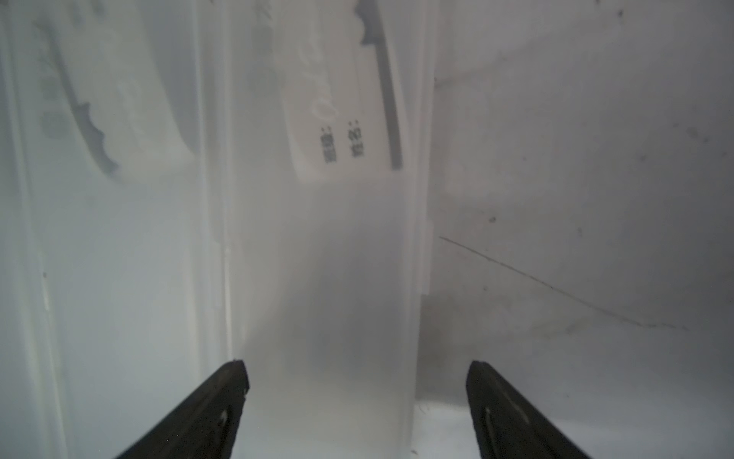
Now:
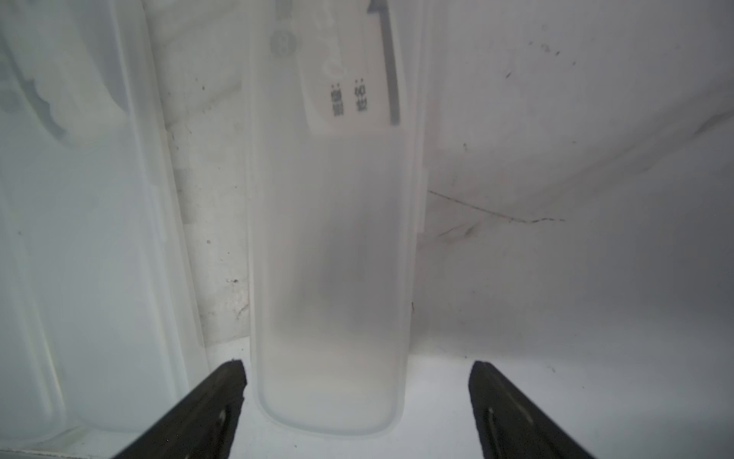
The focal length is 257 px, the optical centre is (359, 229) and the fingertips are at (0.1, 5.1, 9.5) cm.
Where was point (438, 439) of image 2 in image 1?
out of view
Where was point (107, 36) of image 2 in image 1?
[185, 64]
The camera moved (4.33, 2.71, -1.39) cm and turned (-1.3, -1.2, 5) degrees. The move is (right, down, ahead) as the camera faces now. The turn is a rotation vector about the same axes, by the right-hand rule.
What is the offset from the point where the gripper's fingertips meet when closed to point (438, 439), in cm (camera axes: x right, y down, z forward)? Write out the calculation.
Match in image 1: out of view, so can't triangulate
Depth ≈ 13.9 cm
Right of the camera ≈ 4.3 cm
Down from the camera ≈ 10.6 cm
From the fingertips = (right, down, depth) − fingertips = (4.3, 10.6, 13.9) − (0.1, 5.1, 9.5) = (4.2, 5.5, 4.4) cm
Is that point where the fingertips would close? no
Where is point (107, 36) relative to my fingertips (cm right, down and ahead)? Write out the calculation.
Match in image 1: (185, 64)
Lens distortion: small
With the camera's turn undone = (185, 64) rotated by (1.3, 1.2, -5) degrees = (176, 74)
Disparity in x = 176 − 107 = 69 px
Pixels from centre = 176 − 359 = -183 px
Depth = (focal length × move right − pixels from centre × move ahead) ÷ disparity = (257 × 4.33 − (-183) × (-1.39)) ÷ 69 = (1112.81 − 254.37) ÷ 69 = 858.44 ÷ 69 = 12.4 cm
Right of the camera ≈ -12.2 cm
Down from the camera ≈ -8.7 cm
From the fingertips = (right, down, depth) − fingertips = (-12.2, -8.7, 12.4) − (0.1, 5.1, 9.5) = (-12.3, -13.8, 2.9) cm
Is that point where the fingertips would close? no
